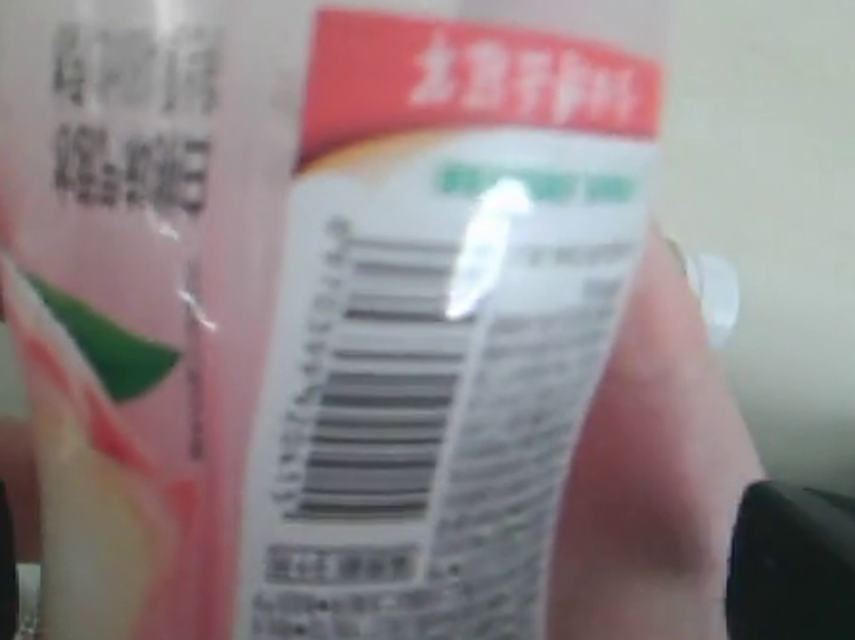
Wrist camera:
1. How far should the hand move laterally to line up with the white cap at pixel [712, 274] (cm)? Count left as positive.
-8.7
2. Determine if the end effector, advanced 8 cm along its pointing direction, would still be short of the white cap at pixel [712, 274].
yes
